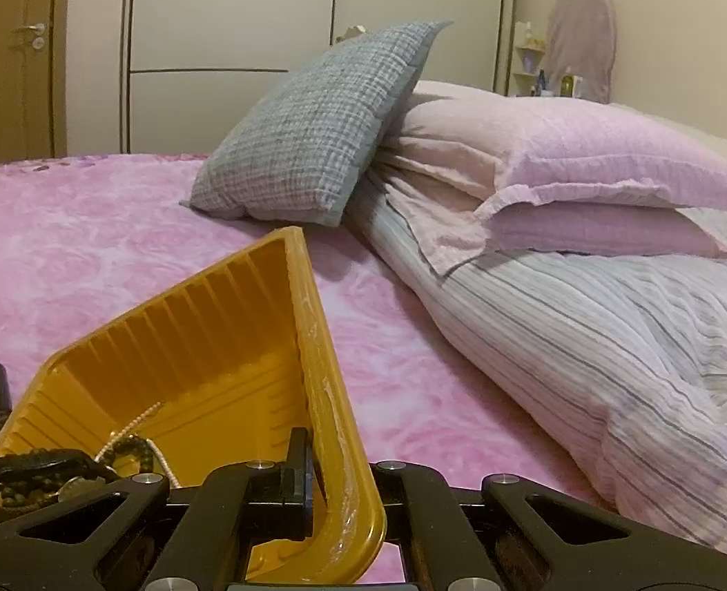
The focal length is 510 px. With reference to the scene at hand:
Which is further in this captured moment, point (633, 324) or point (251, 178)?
point (251, 178)

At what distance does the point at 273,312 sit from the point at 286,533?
0.239 metres

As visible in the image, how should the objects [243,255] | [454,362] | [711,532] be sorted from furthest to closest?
[454,362]
[243,255]
[711,532]

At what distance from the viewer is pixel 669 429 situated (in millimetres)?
235

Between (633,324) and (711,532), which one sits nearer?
(711,532)

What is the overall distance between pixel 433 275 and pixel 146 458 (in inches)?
12.64

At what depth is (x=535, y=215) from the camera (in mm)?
479

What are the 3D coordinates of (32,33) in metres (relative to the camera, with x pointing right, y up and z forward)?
(-1.360, 1.133, 1.635)

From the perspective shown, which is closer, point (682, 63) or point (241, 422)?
point (241, 422)

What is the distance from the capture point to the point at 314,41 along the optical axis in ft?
6.753

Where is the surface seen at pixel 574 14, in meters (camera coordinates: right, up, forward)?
(0.902, 1.174, 1.800)

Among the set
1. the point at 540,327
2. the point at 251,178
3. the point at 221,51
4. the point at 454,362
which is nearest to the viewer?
the point at 540,327

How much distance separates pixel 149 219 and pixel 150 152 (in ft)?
4.833

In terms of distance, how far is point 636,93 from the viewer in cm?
157.6

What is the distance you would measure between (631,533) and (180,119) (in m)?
2.264

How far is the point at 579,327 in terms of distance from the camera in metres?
0.319

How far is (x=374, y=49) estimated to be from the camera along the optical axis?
713 millimetres

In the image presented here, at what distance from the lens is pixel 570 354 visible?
31.2 centimetres

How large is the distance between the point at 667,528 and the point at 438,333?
0.322m

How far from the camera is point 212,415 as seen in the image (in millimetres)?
272

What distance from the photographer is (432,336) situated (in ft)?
1.677

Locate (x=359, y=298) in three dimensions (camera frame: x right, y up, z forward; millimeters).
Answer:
(-5, -3, 580)

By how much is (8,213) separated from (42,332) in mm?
496
